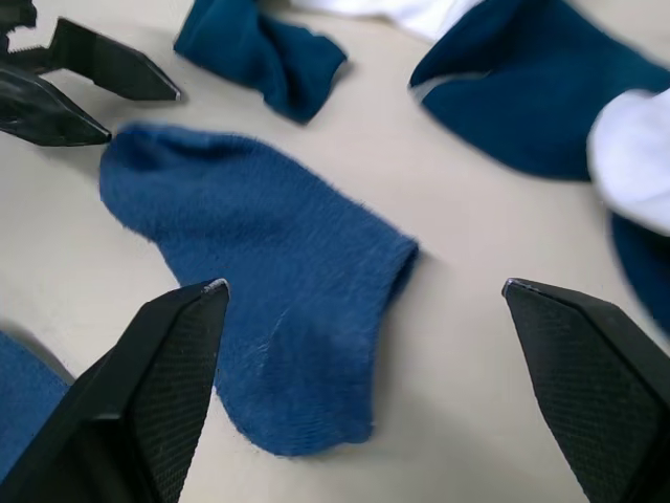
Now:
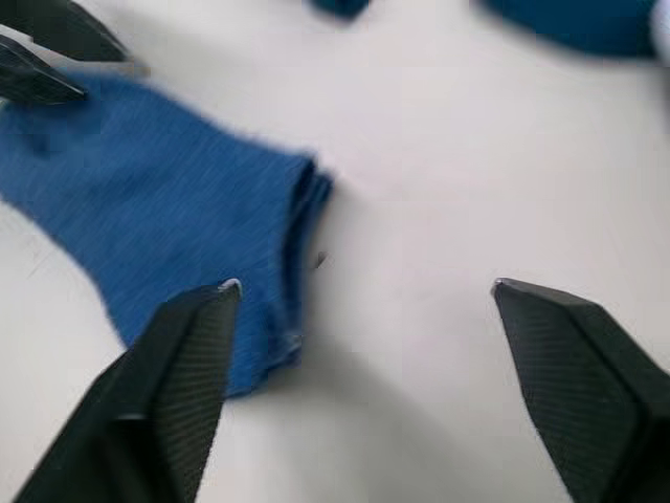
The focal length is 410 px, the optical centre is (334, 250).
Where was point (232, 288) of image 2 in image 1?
on the gripper
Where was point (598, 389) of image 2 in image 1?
on the gripper
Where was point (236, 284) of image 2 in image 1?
on the gripper
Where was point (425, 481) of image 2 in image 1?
out of view
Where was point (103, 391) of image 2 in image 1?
on the gripper
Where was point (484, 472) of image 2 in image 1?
out of view
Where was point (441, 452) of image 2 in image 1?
out of view
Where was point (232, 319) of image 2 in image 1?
on the gripper
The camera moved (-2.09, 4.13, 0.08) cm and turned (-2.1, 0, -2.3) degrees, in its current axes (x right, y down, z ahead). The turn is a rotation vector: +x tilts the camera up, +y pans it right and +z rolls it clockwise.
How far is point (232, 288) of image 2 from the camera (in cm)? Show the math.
Match in image 1: it moves with the camera, so can't triangulate
Depth by eye ≈ 9.5 cm
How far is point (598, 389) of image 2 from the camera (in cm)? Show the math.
Match in image 1: it moves with the camera, so can't triangulate
Depth by eye ≈ 6.4 cm
